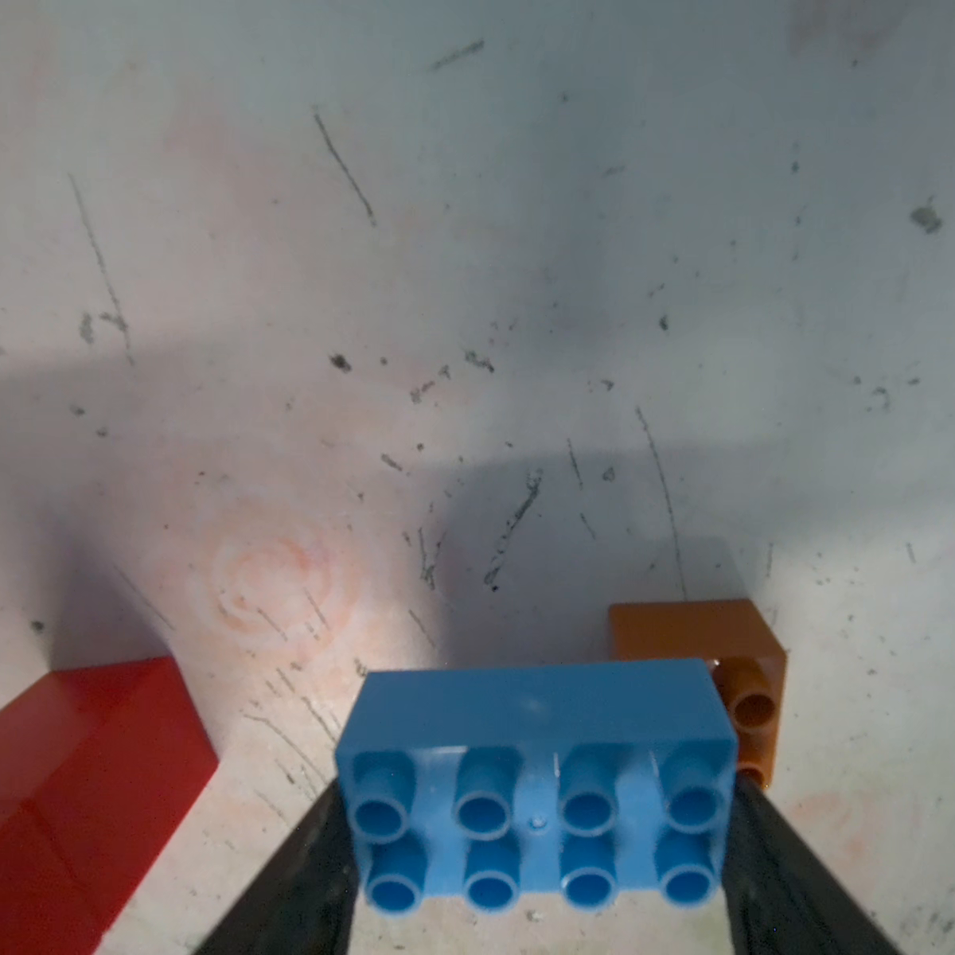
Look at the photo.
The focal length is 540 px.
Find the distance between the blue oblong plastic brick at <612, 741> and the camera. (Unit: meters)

0.081

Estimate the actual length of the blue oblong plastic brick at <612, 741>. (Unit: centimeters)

5.9

